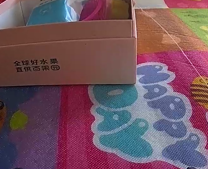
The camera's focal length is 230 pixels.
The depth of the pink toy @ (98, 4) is 13.2 in.
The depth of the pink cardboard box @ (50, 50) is 8.7 in.
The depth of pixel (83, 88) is 9.5 in.
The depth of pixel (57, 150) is 6.9 in.
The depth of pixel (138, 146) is 6.8 in.
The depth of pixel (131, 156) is 6.5 in.
